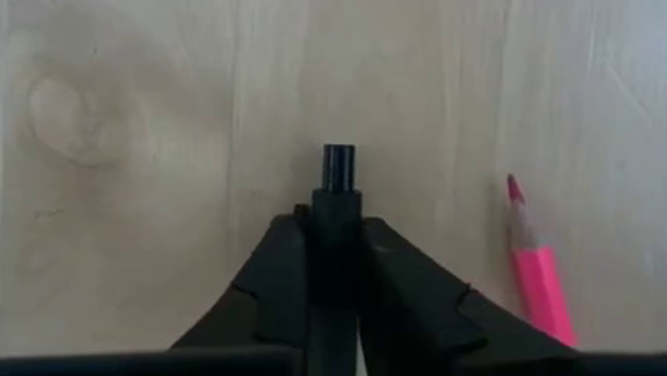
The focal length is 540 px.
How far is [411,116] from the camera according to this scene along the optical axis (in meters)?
0.11

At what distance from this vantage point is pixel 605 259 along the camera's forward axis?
0.12m

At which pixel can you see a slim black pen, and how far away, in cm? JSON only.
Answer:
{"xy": [339, 168], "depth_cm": 10.3}

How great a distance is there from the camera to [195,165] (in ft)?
0.34

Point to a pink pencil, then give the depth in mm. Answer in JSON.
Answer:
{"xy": [540, 269], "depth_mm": 113}

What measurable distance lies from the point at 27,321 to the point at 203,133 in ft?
0.16

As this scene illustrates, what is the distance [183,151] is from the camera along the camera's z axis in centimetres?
10.2

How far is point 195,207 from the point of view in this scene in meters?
0.10

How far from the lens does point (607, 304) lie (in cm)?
11.6

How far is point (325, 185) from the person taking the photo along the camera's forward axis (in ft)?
0.34

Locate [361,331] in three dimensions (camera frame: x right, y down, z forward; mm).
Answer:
(4, 24, 92)

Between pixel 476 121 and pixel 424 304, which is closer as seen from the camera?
pixel 424 304

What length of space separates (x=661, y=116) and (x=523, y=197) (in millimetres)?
32

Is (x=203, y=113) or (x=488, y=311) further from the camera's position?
(x=203, y=113)

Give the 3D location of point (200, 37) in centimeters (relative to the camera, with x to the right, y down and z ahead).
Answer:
(-2.5, -2.9, 10.0)

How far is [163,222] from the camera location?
103mm

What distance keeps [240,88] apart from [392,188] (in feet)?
0.12

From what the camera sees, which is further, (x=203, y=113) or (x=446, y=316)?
(x=203, y=113)
